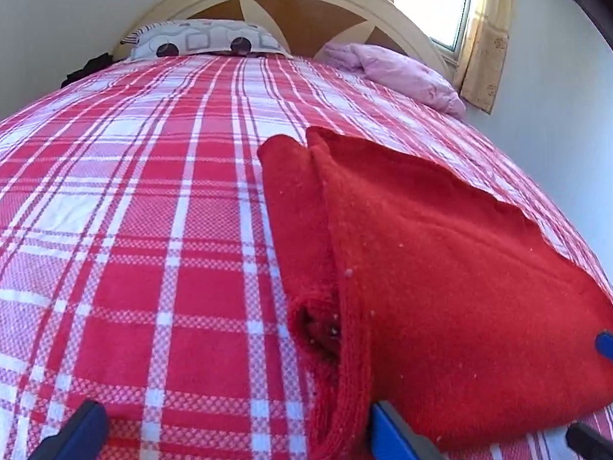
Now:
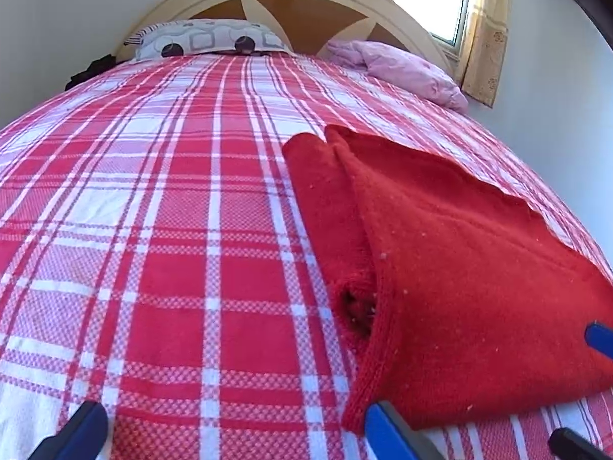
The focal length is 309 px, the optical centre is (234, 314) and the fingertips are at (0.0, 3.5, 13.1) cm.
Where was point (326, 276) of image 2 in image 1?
[287, 291]
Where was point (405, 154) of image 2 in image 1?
[391, 158]
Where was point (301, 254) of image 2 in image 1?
[266, 266]
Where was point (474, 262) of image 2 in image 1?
[458, 276]
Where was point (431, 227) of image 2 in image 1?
[412, 238]
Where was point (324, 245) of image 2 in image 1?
[289, 257]
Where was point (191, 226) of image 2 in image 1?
[154, 234]
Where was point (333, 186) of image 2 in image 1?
[304, 193]
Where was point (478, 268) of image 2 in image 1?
[462, 283]
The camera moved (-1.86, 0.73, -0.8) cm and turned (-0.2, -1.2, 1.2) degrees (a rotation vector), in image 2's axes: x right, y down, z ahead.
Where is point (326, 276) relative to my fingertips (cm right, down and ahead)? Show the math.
In image 1: (287, 291)
Lens distortion: too large to triangulate
Depth by eye ≈ 14.7 cm
Right of the camera ≈ 4.6 cm
Down from the camera ≈ -1.9 cm
Offset = (right, down, depth) - fingertips = (4.6, -1.9, 14.7) - (0.0, 3.5, 13.1) = (4.6, -5.4, 1.6) cm
Between the fingers? no
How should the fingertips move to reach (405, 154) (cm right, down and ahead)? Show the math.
In image 1: (391, 158)
Lens distortion: too large to triangulate
Depth by eye ≈ 22.6 cm
Right of the camera ≈ 15.9 cm
Down from the camera ≈ -14.9 cm
Offset = (right, down, depth) - fingertips = (15.9, -14.9, 22.6) - (0.0, 3.5, 13.1) = (15.9, -18.4, 9.5) cm
Between the fingers? no
